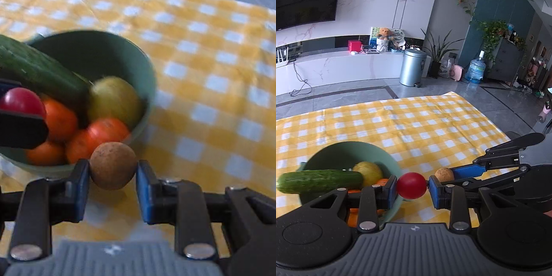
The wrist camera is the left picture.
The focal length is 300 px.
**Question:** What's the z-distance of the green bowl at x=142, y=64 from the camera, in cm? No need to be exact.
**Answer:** It's 34 centimetres away.

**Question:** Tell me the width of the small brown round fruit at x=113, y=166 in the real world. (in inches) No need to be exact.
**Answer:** I'd say 1 inch.

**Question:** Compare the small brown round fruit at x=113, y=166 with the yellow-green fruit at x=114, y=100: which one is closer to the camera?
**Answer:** The small brown round fruit is nearer the lens.

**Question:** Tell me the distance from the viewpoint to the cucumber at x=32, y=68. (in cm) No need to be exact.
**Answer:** 31 centimetres from the camera.

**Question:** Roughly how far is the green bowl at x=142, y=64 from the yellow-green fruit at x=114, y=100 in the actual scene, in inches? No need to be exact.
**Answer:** My estimate is 2 inches.

